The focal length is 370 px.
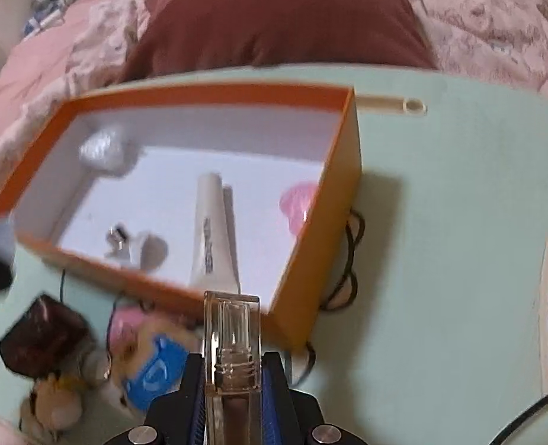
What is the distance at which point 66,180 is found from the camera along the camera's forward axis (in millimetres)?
282

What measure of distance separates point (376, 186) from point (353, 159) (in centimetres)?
3.0

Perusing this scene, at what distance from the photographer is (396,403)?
15.3cm

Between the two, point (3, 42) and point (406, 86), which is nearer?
point (406, 86)

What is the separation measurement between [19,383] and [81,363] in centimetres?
6.8

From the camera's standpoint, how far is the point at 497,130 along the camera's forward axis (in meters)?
0.22

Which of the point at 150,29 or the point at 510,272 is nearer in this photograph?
the point at 510,272

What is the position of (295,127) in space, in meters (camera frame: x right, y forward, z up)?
(0.013, 0.214, 0.057)

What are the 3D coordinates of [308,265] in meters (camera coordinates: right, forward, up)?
(0.016, 0.163, -0.019)

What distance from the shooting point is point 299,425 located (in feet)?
0.26

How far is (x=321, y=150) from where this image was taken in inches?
8.83

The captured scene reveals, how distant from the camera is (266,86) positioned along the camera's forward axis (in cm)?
19.7

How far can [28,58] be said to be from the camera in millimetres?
954

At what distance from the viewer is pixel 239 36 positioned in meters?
0.31

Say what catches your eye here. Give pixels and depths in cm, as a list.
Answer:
- pale green lap tray (470, 199): 20.2 cm
- crumpled silvery packet (105, 150): 27.1 cm
- white tube (213, 229): 21.9 cm
- maroon cushion (280, 16): 29.2 cm

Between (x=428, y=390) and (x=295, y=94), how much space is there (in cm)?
16.8

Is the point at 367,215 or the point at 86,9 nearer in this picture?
the point at 367,215

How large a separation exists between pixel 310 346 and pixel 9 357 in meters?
0.19
